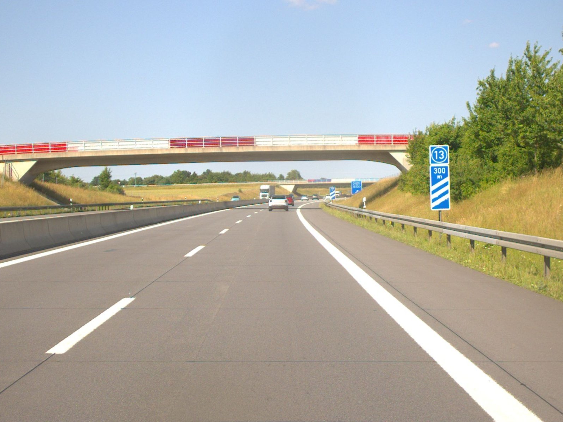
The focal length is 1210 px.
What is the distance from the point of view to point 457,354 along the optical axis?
37.2 feet

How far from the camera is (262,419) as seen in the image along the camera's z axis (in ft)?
26.7

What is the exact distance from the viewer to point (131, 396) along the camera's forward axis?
29.3 feet

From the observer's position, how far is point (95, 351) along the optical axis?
1142cm

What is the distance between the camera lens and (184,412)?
8.32m

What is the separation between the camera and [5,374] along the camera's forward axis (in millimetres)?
9972

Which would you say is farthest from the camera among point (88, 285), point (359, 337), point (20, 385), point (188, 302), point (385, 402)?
point (88, 285)

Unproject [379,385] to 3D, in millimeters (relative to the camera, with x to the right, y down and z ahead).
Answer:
(771, 1374, 9535)

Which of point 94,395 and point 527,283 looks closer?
point 94,395

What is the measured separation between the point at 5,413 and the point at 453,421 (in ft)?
9.97

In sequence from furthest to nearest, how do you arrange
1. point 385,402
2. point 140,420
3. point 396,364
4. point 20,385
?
point 396,364
point 20,385
point 385,402
point 140,420

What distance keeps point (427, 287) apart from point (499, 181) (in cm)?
4783

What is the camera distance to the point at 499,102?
200 feet

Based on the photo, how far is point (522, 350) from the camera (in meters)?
11.7

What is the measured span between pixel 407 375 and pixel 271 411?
1987 mm

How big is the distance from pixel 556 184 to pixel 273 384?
1757 inches

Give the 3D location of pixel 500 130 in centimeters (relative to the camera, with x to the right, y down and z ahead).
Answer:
(1130, -414, 6214)

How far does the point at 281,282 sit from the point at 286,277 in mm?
1527

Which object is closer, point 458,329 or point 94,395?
point 94,395

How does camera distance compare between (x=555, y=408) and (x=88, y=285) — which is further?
(x=88, y=285)

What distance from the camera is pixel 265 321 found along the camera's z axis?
1419cm

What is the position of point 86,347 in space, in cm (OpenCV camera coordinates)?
(-192, 134, 1188)

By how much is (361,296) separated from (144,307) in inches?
137
